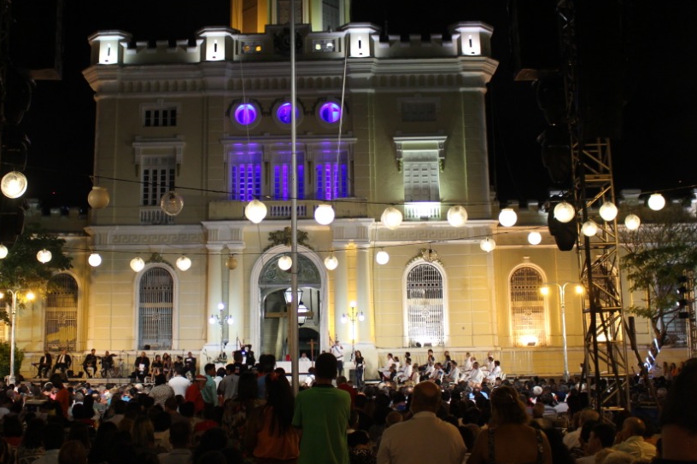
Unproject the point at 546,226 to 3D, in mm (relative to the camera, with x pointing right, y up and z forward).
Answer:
(7677, 219, 36325)

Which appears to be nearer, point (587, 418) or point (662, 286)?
point (587, 418)

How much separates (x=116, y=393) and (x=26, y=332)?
21.8m

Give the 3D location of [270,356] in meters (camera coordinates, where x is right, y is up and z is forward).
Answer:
(-0.91, -1.45, 10.72)

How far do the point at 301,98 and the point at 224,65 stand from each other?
3.18m

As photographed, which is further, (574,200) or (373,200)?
(373,200)

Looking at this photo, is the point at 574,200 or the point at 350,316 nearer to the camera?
the point at 574,200

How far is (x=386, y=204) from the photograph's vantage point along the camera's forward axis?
34.1 m

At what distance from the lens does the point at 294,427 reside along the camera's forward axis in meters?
7.79

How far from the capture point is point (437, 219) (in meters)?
34.2

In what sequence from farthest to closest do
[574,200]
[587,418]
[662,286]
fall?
[662,286]
[574,200]
[587,418]

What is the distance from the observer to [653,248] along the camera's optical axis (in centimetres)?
3297

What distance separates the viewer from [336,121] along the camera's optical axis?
34.5 meters

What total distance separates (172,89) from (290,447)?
2874cm

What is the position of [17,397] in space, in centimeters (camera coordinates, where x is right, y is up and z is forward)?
(-694, -347, 1896)

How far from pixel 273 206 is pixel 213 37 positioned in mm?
7014

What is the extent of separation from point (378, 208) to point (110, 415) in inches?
912

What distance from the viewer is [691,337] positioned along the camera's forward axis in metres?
30.1

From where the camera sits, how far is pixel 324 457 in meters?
7.21

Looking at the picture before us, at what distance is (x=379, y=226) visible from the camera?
3413 cm

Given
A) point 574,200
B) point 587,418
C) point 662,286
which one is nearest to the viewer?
point 587,418

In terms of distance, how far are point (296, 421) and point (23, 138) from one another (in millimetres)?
10261

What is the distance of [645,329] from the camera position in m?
35.8
